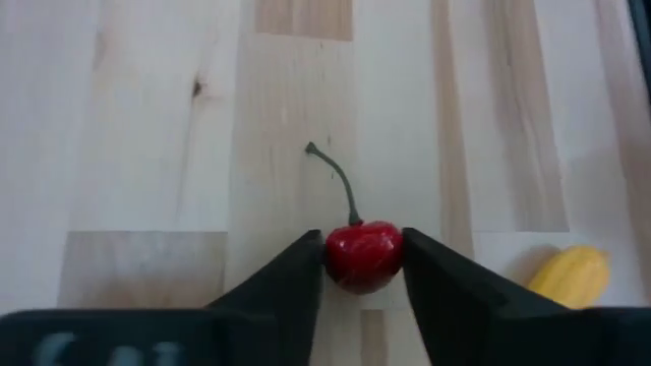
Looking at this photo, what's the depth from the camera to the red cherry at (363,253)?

3.7 in, roughly.

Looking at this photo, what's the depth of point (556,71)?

5.7 in, roughly.

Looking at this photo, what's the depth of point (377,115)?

4.9 in, roughly.

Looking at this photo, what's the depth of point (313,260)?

3.4 in, roughly.

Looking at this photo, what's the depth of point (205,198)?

4.2 in, roughly.

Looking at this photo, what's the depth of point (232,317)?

1.5 in, roughly.

